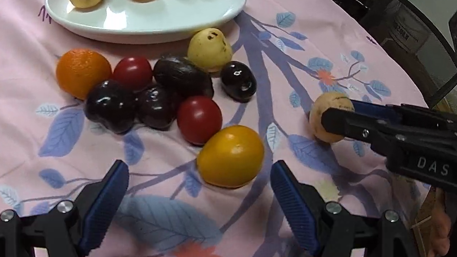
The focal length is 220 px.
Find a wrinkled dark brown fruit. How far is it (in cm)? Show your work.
Position in the image: (183, 76)
Endpoints: (156, 62), (206, 96)
Size in pixels = sqrt((206 - 156)**2 + (96 - 62)**2) = 60 px
Actual size ~ 4.4 cm
Distance from the camera = focal length * actual size / size in pixels = 220 * 4.4 / 60 = 16.1 cm
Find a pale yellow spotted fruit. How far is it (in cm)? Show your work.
Position in the image: (210, 50)
Endpoints: (194, 34), (224, 66)
Size in pixels = sqrt((224 - 194)**2 + (66 - 34)**2) = 44 px
Actual size ~ 3.7 cm
Distance from the camera = focal length * actual size / size in pixels = 220 * 3.7 / 44 = 18.5 cm
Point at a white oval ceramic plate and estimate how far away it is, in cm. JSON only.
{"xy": [199, 15], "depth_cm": 25.0}
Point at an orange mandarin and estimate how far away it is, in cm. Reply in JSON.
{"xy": [83, 72], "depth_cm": 13.9}
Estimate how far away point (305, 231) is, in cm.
6.9
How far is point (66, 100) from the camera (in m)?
0.16
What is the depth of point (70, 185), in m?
0.12
